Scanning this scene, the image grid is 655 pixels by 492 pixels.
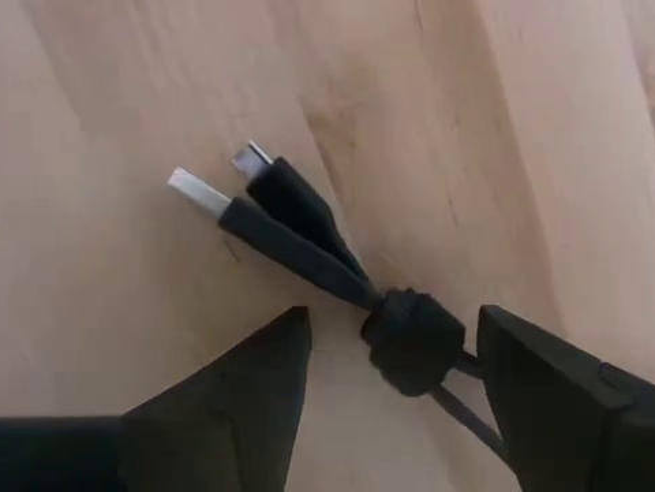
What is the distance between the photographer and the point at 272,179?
9.7cm

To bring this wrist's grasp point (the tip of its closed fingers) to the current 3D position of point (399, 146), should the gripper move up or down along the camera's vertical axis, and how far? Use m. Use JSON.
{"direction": "up", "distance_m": 0.043}

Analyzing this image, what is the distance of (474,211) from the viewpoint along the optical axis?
112 mm

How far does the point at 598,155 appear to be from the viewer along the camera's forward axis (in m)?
0.115

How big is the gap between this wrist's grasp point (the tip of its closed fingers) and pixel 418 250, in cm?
1.9

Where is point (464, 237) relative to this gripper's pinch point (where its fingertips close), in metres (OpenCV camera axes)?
(0.018, -0.021, 0.004)

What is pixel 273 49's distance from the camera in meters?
0.101

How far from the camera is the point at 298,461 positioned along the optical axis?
0.371 ft

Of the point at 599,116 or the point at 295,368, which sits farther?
the point at 599,116

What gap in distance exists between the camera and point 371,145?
0.107 m

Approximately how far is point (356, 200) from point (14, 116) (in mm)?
75

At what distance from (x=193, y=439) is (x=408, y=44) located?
96 mm

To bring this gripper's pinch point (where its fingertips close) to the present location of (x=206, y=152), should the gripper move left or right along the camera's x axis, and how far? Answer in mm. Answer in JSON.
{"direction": "left", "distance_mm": 44}

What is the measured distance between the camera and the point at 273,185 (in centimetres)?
9.8

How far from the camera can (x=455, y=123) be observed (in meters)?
0.109

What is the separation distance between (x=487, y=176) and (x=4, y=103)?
0.110 metres

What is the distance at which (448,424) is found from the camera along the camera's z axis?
0.118m

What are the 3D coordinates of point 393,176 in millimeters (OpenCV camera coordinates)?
(16, -17, 108)

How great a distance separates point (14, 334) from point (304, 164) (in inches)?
2.93

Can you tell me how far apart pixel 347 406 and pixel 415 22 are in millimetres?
96

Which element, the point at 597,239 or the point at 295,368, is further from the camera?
the point at 597,239

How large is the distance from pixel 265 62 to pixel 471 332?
84mm

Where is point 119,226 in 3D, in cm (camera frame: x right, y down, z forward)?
(-4.6, -0.4, 10.1)

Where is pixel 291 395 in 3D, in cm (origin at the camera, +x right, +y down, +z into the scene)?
(-0.7, 2.9, 8.6)
